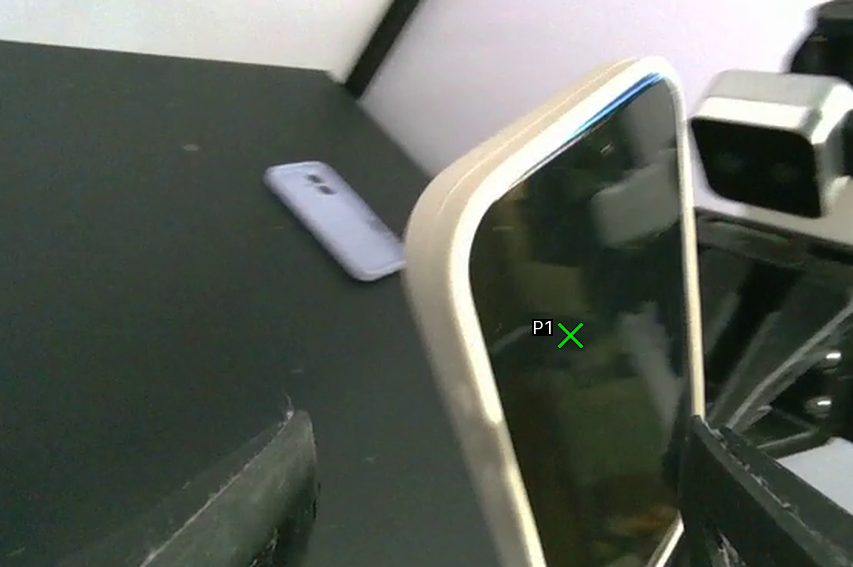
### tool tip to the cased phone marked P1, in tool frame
1.4 centimetres to the right, 0.6 centimetres up, 2.5 centimetres forward

